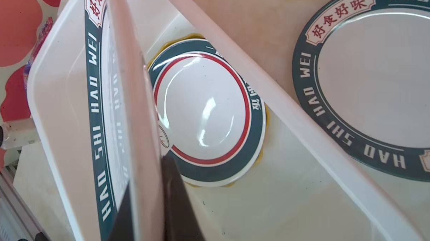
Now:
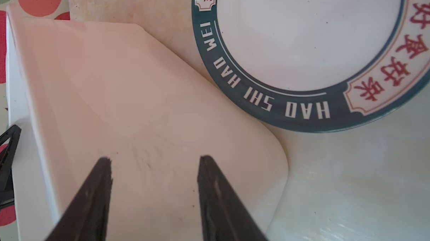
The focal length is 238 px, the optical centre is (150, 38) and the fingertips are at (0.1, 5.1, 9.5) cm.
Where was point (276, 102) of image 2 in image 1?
[356, 141]
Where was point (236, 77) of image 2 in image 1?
[321, 109]
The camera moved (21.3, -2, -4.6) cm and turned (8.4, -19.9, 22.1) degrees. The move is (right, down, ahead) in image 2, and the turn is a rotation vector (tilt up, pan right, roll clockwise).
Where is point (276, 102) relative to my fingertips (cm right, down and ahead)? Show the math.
Match in image 1: (356, 141)
Lens distortion: small
Corrected for the turn = (356, 141) rotated by (-8.4, 19.9, -22.1) degrees = (667, 92)
Parallax in x = 667 - 276 = 391 px
Pixels from centre = 667 - 150 = 517 px
Depth = (focal length · move right - pixels from centre · move ahead) / parallax = (238 · 21.3 - 517 · (-4.6)) / 391 = (5069.4 - (-2378.2)) / 391 = 7447.6 / 391 = 19.0 cm
Right of the camera ≈ 10.0 cm
Down from the camera ≈ 4.8 cm
Offset = (right, down, depth) - fingertips = (10.0, 4.8, 19.0) - (0.1, 5.1, 9.5) = (9.9, -0.3, 9.5) cm
Between the fingers? no
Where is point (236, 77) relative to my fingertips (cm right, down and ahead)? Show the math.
Match in image 1: (321, 109)
Lens distortion: small
Corrected for the turn = (321, 109) rotated by (-8.4, 19.9, -22.1) degrees = (546, 62)
Parallax in x = 546 - 236 = 310 px
Pixels from centre = 546 - 150 = 396 px
Depth = (focal length · move right - pixels from centre · move ahead) / parallax = (238 · 21.3 - 396 · (-4.6)) / 310 = (5069.4 - (-1821.6)) / 310 = 6891 / 310 = 22.2 cm
Right of the camera ≈ 8.0 cm
Down from the camera ≈ 3.4 cm
Offset = (right, down, depth) - fingertips = (8.0, 3.4, 22.2) - (0.1, 5.1, 9.5) = (7.9, -1.7, 12.7) cm
Between the fingers? no
